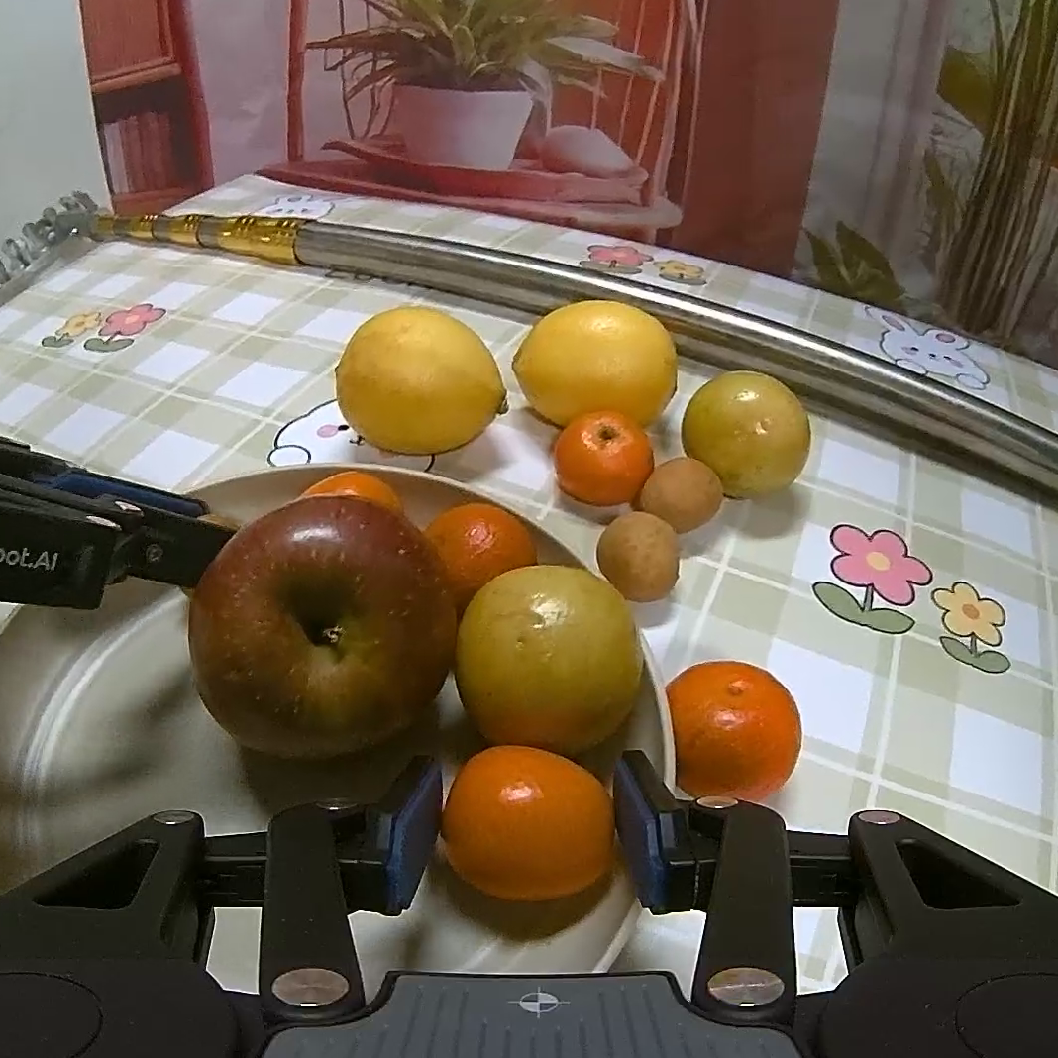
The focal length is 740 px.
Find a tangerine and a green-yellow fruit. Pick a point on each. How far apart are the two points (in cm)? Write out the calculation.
Tangerine: pixel (530, 822), depth ≈ 12.8 cm
Green-yellow fruit: pixel (550, 659), depth ≈ 16.8 cm
Gap across the image ≈ 2.6 cm
Depth gap = 16.8 - 12.8 = 4.0 cm
Total distance = sqrt(gap across the image^2 + depth gap^2) = sqrt(2.6^2 + 4.0^2) = 4.8 cm
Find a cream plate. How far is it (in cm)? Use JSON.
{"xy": [20, 698], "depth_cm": 18.9}
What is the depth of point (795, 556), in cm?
26.5
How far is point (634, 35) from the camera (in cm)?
51.6
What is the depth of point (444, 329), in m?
0.266
